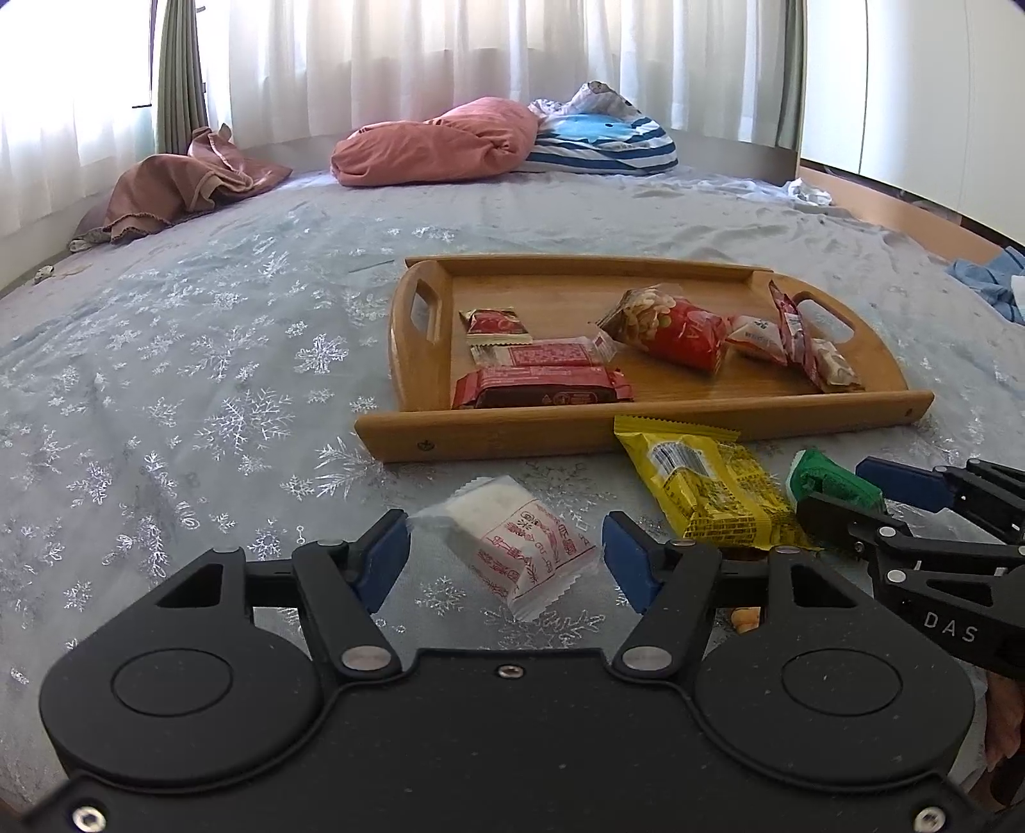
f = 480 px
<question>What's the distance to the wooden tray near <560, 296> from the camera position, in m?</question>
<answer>0.376 metres.</answer>
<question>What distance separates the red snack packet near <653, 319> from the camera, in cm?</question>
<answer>27.7 centimetres.</answer>
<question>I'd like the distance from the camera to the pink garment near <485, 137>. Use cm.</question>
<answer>96.9 centimetres.</answer>
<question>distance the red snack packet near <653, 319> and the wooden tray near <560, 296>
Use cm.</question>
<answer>11.5 centimetres.</answer>
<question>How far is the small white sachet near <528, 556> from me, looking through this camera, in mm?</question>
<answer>134 millimetres.</answer>
